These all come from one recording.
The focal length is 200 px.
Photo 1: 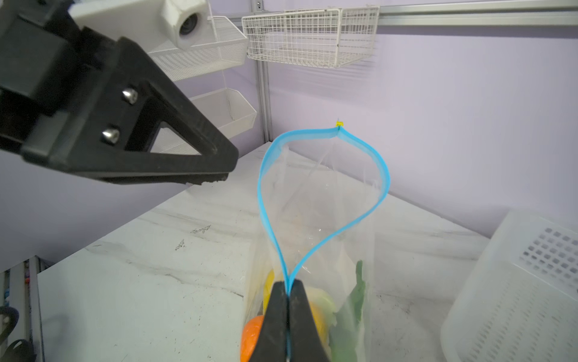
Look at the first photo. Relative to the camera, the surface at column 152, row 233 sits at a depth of 50.5 cm.
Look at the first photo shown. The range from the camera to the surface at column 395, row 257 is 42.7 cm.
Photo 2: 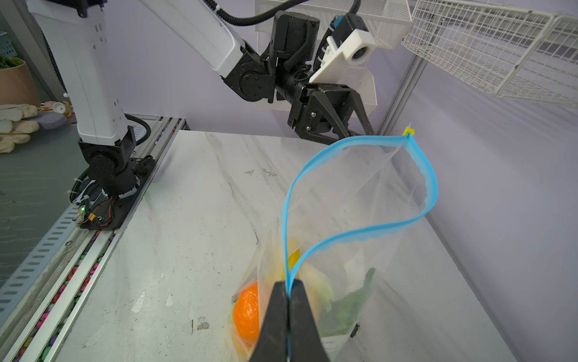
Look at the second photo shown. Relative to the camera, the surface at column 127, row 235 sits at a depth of 39.9 cm.
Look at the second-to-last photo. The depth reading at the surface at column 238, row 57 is 49.9 cm.
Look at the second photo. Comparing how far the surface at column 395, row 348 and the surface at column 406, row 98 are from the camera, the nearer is the surface at column 395, row 348.
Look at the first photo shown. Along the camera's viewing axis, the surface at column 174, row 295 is 38.9 cm out.
